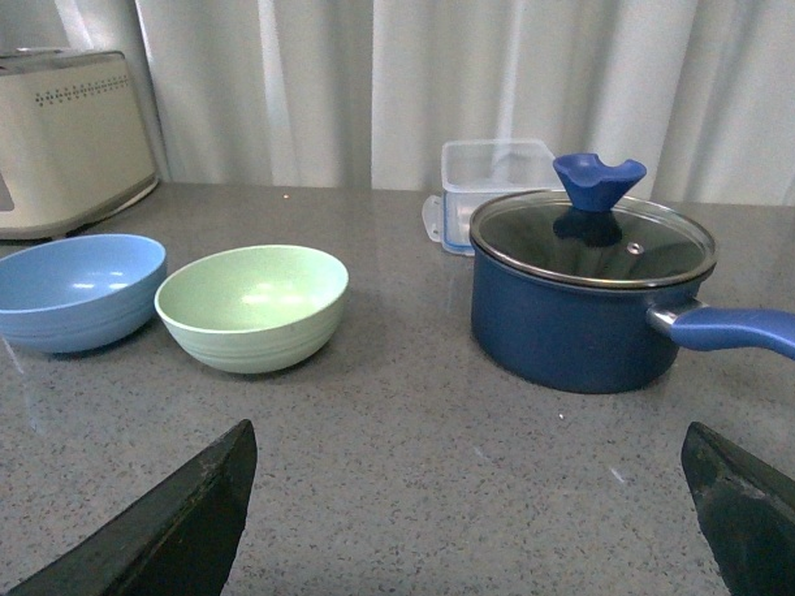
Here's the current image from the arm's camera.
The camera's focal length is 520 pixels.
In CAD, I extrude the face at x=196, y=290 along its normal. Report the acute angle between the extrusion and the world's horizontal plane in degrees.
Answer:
24
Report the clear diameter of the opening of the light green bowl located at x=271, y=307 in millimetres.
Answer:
125
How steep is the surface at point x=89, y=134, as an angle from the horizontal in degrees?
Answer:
89
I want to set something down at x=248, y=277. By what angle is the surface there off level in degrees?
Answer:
70
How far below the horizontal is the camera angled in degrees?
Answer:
28
